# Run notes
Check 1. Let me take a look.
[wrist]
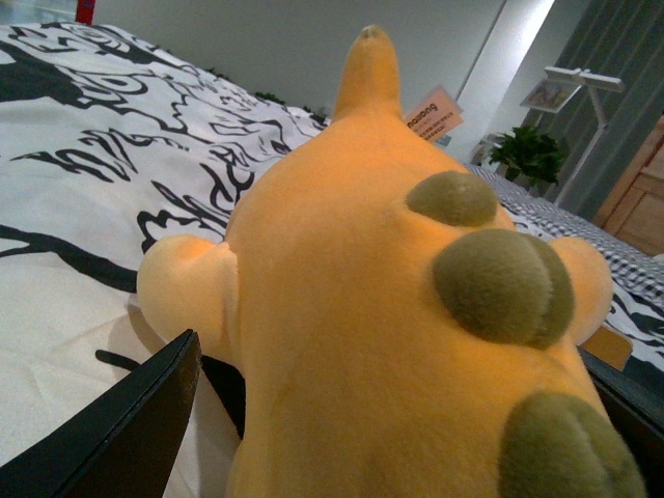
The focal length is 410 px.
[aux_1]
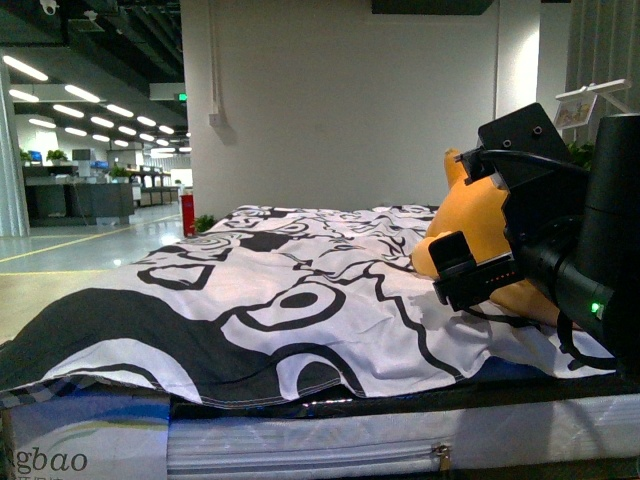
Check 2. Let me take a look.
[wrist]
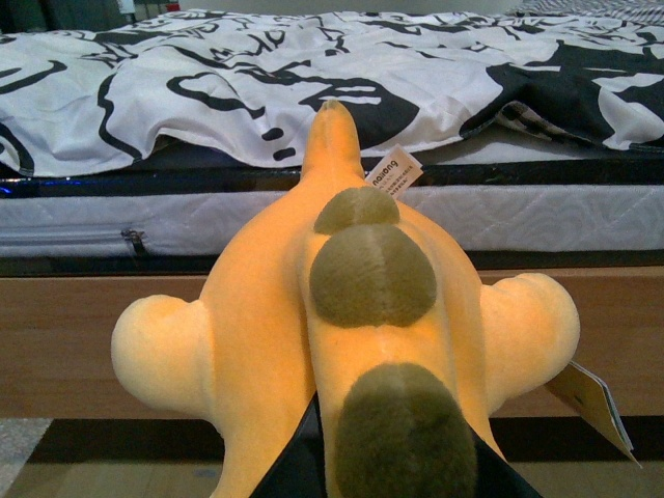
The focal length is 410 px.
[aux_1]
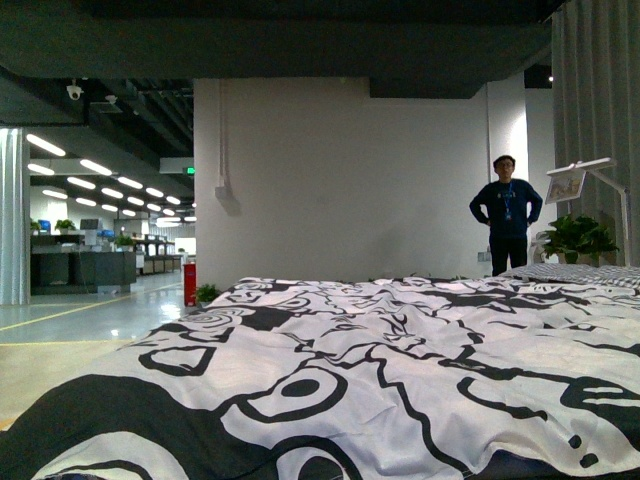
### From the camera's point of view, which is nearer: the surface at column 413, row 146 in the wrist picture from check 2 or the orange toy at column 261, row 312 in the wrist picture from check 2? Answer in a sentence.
Out of the surface at column 413, row 146 in the wrist picture from check 2 and the orange toy at column 261, row 312 in the wrist picture from check 2, closest to the camera is the orange toy at column 261, row 312 in the wrist picture from check 2.

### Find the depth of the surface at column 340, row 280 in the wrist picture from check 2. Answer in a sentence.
The distance from the camera to the surface at column 340, row 280 in the wrist picture from check 2 is 2.6 inches.

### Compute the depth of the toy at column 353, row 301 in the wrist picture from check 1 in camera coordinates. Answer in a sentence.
The z-distance from the camera to the toy at column 353, row 301 in the wrist picture from check 1 is 3.0 inches.

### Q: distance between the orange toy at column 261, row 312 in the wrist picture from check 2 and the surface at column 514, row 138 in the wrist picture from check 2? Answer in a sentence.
From the orange toy at column 261, row 312 in the wrist picture from check 2 to the surface at column 514, row 138 in the wrist picture from check 2 it is 10.3 inches.

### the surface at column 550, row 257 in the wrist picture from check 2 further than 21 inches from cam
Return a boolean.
false

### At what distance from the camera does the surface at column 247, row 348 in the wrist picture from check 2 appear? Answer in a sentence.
In camera coordinates, the surface at column 247, row 348 in the wrist picture from check 2 has a depth of 4.5 inches.

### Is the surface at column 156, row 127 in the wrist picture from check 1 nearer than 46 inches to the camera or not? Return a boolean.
true

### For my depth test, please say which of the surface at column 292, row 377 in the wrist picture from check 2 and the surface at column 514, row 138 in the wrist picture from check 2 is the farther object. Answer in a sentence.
Between the surface at column 292, row 377 in the wrist picture from check 2 and the surface at column 514, row 138 in the wrist picture from check 2, the one lying at greater depth is the surface at column 514, row 138 in the wrist picture from check 2.

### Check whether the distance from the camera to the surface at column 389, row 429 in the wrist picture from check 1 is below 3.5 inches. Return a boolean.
true

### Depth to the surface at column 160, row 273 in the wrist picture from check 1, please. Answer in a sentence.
The camera sees the surface at column 160, row 273 in the wrist picture from check 1 at a depth of 6.2 inches.

